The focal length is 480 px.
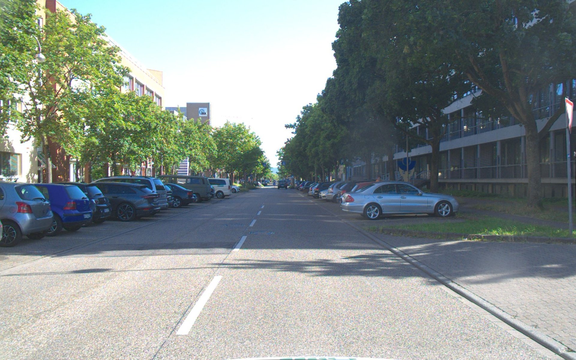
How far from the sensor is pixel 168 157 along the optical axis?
49.3m

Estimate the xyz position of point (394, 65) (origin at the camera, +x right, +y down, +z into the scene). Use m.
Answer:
(3.53, -3.69, 16.77)

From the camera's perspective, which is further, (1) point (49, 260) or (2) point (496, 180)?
(2) point (496, 180)

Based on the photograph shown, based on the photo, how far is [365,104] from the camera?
2267 cm

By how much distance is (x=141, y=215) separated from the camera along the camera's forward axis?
1921cm

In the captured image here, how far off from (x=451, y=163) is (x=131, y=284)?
49824mm

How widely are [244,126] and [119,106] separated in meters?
43.8

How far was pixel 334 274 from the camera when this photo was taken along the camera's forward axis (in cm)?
817

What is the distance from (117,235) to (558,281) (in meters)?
11.8

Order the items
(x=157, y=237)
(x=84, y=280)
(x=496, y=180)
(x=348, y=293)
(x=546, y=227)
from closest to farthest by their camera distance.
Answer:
1. (x=348, y=293)
2. (x=84, y=280)
3. (x=546, y=227)
4. (x=157, y=237)
5. (x=496, y=180)

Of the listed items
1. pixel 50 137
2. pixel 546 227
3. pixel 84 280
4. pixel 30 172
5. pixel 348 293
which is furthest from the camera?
pixel 30 172

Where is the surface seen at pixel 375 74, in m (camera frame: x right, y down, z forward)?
(4.66, -5.50, 27.25)

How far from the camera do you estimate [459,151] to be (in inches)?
1988

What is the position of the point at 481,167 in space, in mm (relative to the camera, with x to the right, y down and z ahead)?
(16525, -816, 42511)

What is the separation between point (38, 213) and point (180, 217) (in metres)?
10.2

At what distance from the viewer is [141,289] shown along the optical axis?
6.91 meters

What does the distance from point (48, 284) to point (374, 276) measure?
5.14 meters

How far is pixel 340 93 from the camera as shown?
2776 cm

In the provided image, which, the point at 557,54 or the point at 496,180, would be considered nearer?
the point at 557,54

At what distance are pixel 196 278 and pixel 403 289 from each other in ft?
10.3

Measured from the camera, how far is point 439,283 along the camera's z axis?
7628mm

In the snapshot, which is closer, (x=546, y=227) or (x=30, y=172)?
(x=546, y=227)

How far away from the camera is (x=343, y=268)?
8650mm
